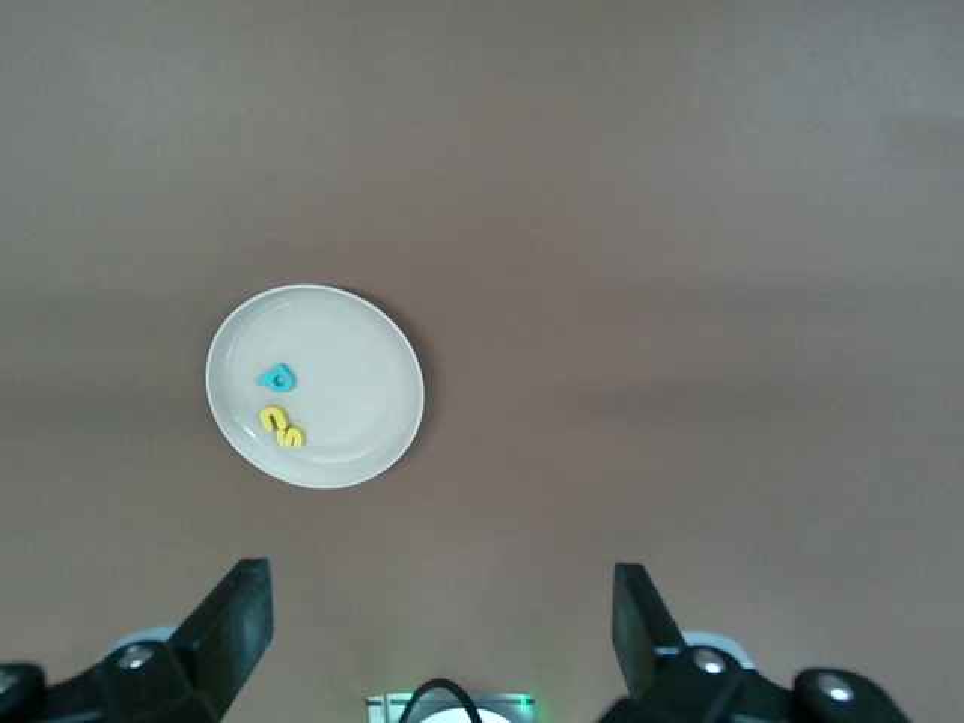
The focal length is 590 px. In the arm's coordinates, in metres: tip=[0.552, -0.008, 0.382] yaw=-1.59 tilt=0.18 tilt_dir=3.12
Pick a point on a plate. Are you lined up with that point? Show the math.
Plate: at (317, 387)
Where the gripper would land: (468, 308)
Gap right in the picture ≈ -0.145 m
Gap up in the picture ≈ -0.074 m
Picture right, in the arm's axes = (cos(yaw), sin(yaw)) = (cos(-1.59), sin(-1.59)) = (-0.019, -1.000)
Picture up, in the arm's axes = (-sin(yaw), cos(yaw)) = (1.000, -0.019)
Move = gap right · picture right + gap up · picture up = -0.145 · (-0.019, -1.000) + (-0.074) · (1.000, -0.019) = (-0.071, 0.146) m
Goal = tip + move = (0.552, -0.008) + (-0.071, 0.146) = (0.481, 0.138) m
Length of the move = √((-0.071)² + 0.146²) = 0.162 m
Lined up (within 0.02 m)? 0.162 ≥ 0.02, so no
